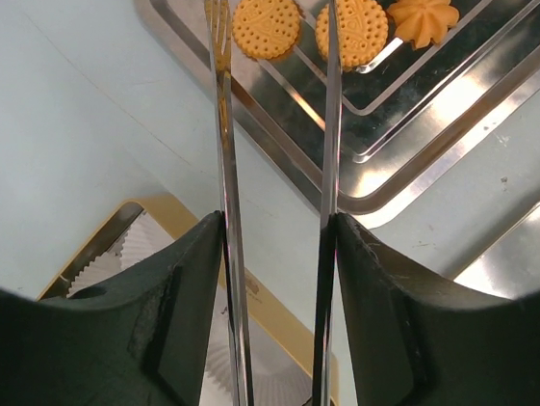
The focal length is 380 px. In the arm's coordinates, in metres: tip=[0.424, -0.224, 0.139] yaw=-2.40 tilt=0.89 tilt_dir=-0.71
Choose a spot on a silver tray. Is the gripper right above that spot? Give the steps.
Silver tray: pixel (175, 11)
Going straight down, the gripper lands at: (305, 201)
Error right in the picture: about -0.095 m
Error up in the picture: about 0.143 m
Picture right, in the arm's axes = (cos(yaw), sin(yaw)) = (cos(-2.40), sin(-2.40)) = (-0.737, -0.675)
Picture up, in the arm's axes = (-sin(yaw), cos(yaw)) = (0.675, -0.737)
Move = error right * picture right + error up * picture up = -0.095 * (-0.737, -0.675) + 0.143 * (0.675, -0.737) = (0.167, -0.041) m
Target = tip + move = (0.424, -0.224) + (0.167, -0.041) = (0.591, -0.265) m
Length of the move = sqrt(0.167^2 + (-0.041)^2) = 0.172 m
Lined up (within 0.02 m)? 0.172 >= 0.02, so no
